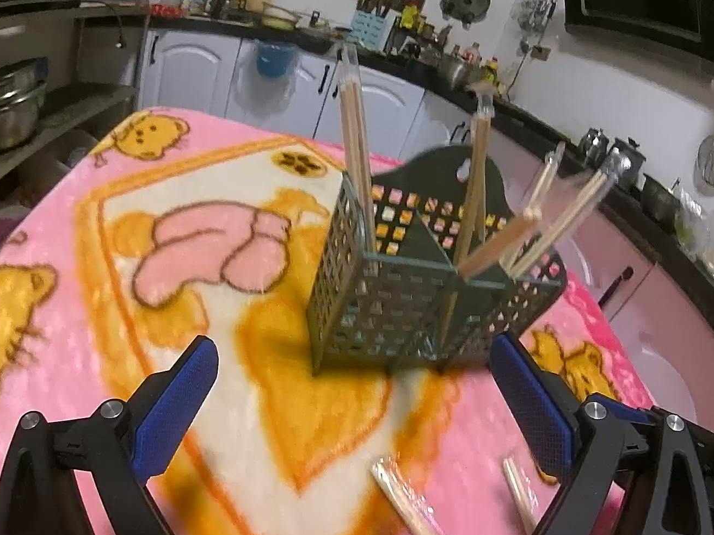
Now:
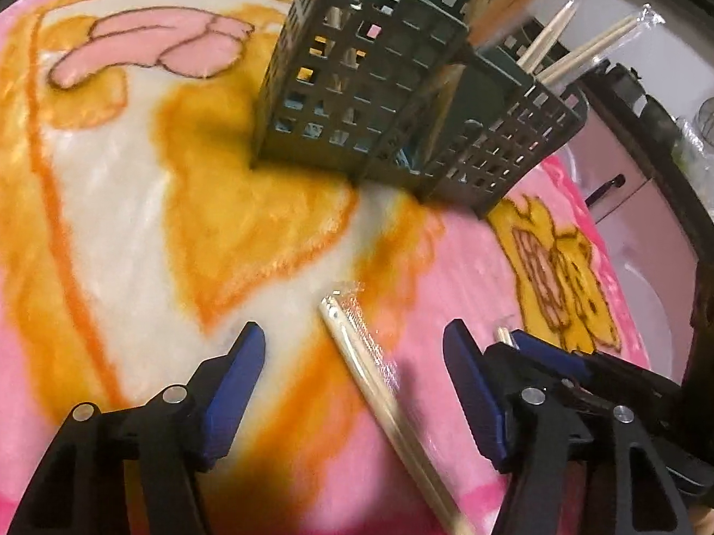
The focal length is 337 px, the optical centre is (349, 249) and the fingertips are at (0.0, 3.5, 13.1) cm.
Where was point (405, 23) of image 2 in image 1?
[412, 280]
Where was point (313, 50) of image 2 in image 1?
[350, 307]
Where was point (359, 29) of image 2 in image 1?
[380, 288]
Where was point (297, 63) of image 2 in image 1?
[340, 317]
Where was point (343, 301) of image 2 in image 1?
[386, 465]
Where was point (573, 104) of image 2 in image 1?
[554, 274]
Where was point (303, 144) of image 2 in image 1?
[349, 357]
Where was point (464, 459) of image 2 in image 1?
out of view
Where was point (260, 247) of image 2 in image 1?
[328, 435]
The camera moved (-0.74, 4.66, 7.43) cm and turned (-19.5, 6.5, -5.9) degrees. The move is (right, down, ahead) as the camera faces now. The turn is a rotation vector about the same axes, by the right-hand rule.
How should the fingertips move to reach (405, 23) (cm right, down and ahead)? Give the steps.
Match in image 1: (412, 280)
Lens distortion: too large to triangulate
Depth ~ 11.1 cm
Right of the camera ~ 2.3 cm
Down from the camera ~ -9.1 cm
Offset = (right, down, depth) - fingertips = (2.3, -9.1, 11.1) - (0.0, 3.5, 13.1) = (2.3, -12.6, -2.0) cm
Is that point where the fingertips would close? no
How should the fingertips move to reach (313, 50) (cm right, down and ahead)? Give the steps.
Match in image 1: (350, 307)
Lens distortion: too large to triangulate
Depth ~ 12.3 cm
Right of the camera ~ -1.5 cm
Down from the camera ~ -8.4 cm
Offset = (right, down, depth) - fingertips = (-1.5, -8.4, 12.3) - (0.0, 3.5, 13.1) = (-1.5, -11.9, -0.8) cm
Is that point where the fingertips would close? no
